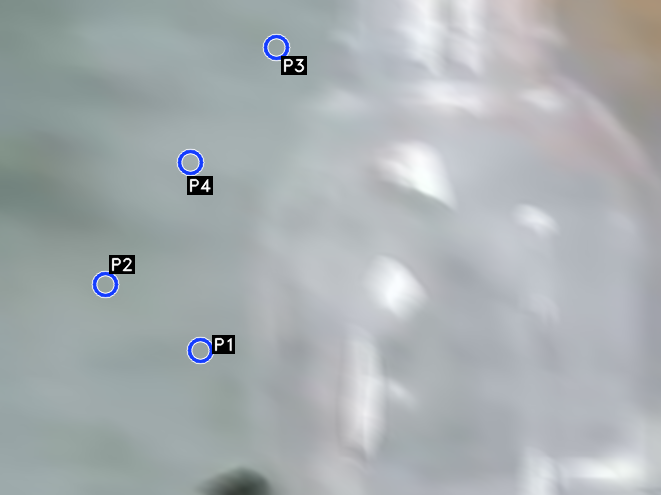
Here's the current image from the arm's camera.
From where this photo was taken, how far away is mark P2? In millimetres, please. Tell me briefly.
I'd say 253 millimeters.
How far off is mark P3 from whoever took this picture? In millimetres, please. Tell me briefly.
The depth is 244 millimeters.
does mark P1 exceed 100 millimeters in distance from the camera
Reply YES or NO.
YES
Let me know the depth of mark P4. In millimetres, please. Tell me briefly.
About 248 millimeters.
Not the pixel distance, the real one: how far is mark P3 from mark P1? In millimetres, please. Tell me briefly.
About 66 millimeters apart.
